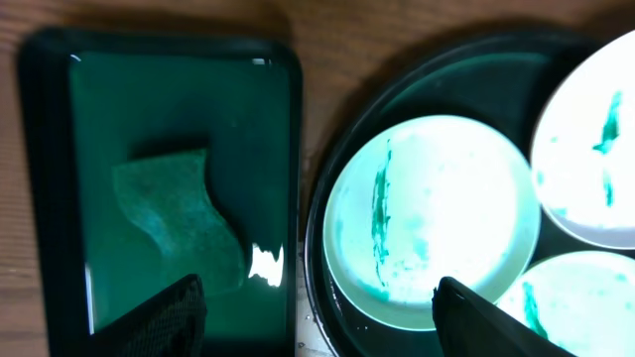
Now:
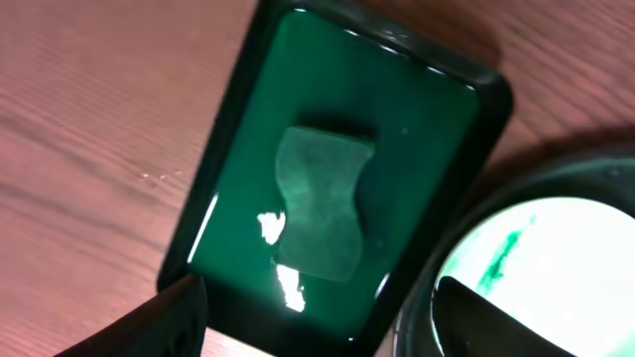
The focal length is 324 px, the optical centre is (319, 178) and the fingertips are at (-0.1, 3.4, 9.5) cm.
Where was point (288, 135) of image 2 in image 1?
[116, 175]
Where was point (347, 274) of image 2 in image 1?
[238, 280]
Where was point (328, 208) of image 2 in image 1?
[188, 226]
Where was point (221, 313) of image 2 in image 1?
out of view
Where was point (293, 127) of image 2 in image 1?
[115, 166]
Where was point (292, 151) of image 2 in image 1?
[126, 188]
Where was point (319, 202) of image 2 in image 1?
[175, 224]
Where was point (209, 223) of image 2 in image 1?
[95, 291]
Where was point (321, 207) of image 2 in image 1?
[179, 228]
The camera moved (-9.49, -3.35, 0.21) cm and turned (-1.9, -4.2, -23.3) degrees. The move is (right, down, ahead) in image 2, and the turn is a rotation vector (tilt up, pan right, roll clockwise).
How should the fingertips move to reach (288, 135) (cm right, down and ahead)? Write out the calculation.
Match in image 1: (116, 175)
Lens distortion: small
Corrected for the turn = (116, 175) rotated by (1.9, 4.2, 23.3) degrees = (165, 92)
Disparity in x = 165 - 288 = -123 px
Pixels from centre = 165 - 319 = -154 px
Depth = (focal length * move right - pixels from centre * move ahead) / disparity = (324 * (-9.49) - (-154) * 0.21) / (-123) = (-3074.76 - (-32.34)) / (-123) = -3042.42 / (-123) = 24.7 cm
Right of the camera = (x - centre x) * depth / focal length = (288 - 319) * 24.7 / 324 = -2.4 cm
Down from the camera = (y - centre y) * depth / focal length = (135 - 178) * 24.7 / 324 = -3.3 cm
From the fingertips = (right, down, depth) - fingertips = (-2.4, -3.3, 24.7) - (-0.1, 3.4, 9.5) = (-2.3, -6.7, 15.2) cm
Between the fingers? no
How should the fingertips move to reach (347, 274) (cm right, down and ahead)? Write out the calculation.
Match in image 1: (238, 280)
Lens distortion: small
Corrected for the turn = (238, 280) rotated by (1.9, 4.2, 23.3) degrees = (232, 232)
Disparity in x = 232 - 347 = -115 px
Pixels from centre = 232 - 319 = -87 px
Depth = (focal length * move right - pixels from centre * move ahead) / disparity = (324 * (-9.49) - (-87) * 0.21) / (-115) = (-3074.76 - (-18.27)) / (-115) = -3056.49 / (-115) = 26.6 cm
Right of the camera = (x - centre x) * depth / focal length = (347 - 319) * 26.6 / 324 = 2.3 cm
Down from the camera = (y - centre y) * depth / focal length = (274 - 178) * 26.6 / 324 = 7.9 cm
From the fingertips = (right, down, depth) - fingertips = (2.3, 7.9, 26.6) - (-0.1, 3.4, 9.5) = (2.4, 4.5, 17.1) cm
Between the fingers? no
